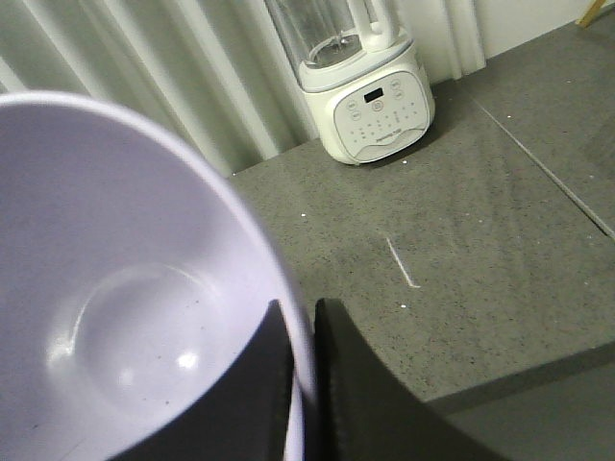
Q1. The pale curtain seen at x=145, y=85 vs pixel x=450, y=441: is the first one farther from the camera? (Y/N)
A1. Y.

Q2. Find the distance between pixel x=87, y=229 and the camera. (in millimetres)
A2. 177

Q3. Quick one: pixel x=186, y=250 nearer the lens than pixel x=271, y=332? (Y/N)
A3. N.

Q4. Depth of pixel x=33, y=205 from the viewer? (in millimetres)
A4. 169

Q5. Now determine: pixel x=51, y=159 or pixel x=390, y=208, which is farther from the camera?
A5. pixel x=390, y=208

